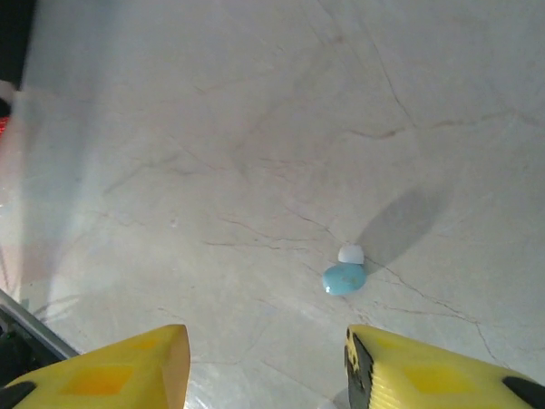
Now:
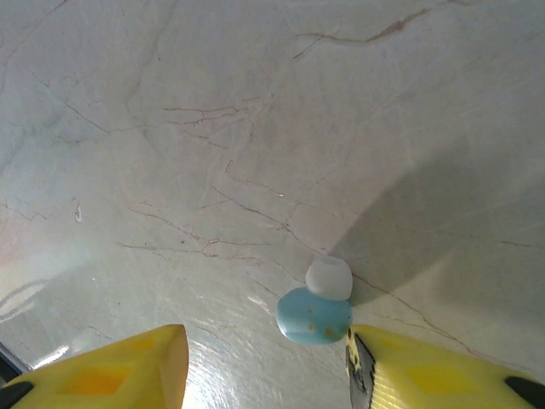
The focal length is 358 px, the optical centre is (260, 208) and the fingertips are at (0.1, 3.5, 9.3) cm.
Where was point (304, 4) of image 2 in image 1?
[348, 116]
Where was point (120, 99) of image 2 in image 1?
[228, 150]
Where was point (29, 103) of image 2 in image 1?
[153, 146]
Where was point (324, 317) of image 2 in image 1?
[350, 273]
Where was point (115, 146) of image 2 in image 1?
[218, 178]
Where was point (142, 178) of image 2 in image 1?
[234, 198]
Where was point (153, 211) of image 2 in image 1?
[237, 220]
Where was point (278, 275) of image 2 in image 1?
[318, 259]
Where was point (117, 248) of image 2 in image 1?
[201, 246]
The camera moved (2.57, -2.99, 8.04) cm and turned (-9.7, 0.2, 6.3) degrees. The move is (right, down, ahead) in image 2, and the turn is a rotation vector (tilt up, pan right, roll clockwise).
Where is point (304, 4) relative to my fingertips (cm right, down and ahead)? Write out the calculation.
Match in image 1: (348, 116)
Lens distortion: small
With the camera's turn undone = (348, 116) rotated by (9.7, -0.2, -6.3) degrees = (337, 38)
Parallax in y = 38 - 4 = 34 px
Pixels from centre = 38 - 208 = -170 px
Depth = (focal length × move down - pixels from centre × move ahead) / parallax = (358 × (-2.99) - (-170) × 8.04) / 34 = (-1070.42 - (-1366.8)) / 34 = 296.38 / 34 = 8.7 cm
Right of the camera = (x - centre x) × depth / focal length = (304 - 260) × 8.7 / 358 = 1.1 cm
Down from the camera = (y - centre y) × depth / focal length = (4 - 208) × 8.7 / 358 = -5.0 cm
Offset = (right, down, depth) - fingertips = (1.1, -5.0, 8.7) - (0.1, 3.5, 9.3) = (1.0, -8.5, -0.6) cm
If I closed now, would that point be between the fingertips? no
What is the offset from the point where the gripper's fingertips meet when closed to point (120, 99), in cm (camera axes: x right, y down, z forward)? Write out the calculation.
Match in image 1: (228, 150)
Lens distortion: small
With the camera's turn undone = (228, 150) rotated by (9.7, -0.2, -6.3) degrees = (215, 90)
Parallax in x = 215 - 120 = 95 px
Pixels from centre = 215 - 260 = -45 px
Depth = (focal length × move right - pixels from centre × move ahead) / parallax = (358 × 2.57 - (-45) × 8.04) / 95 = (920.06 - (-361.8)) / 95 = 1281.86 / 95 = 13.5 cm
Right of the camera = (x - centre x) × depth / focal length = (120 - 260) × 13.5 / 358 = -5.3 cm
Down from the camera = (y - centre y) × depth / focal length = (99 - 208) × 13.5 / 358 = -4.1 cm
Offset = (right, down, depth) - fingertips = (-5.3, -4.1, 13.5) - (0.1, 3.5, 9.3) = (-5.4, -7.6, 4.2) cm
If I closed now, would that point be between the fingertips? no
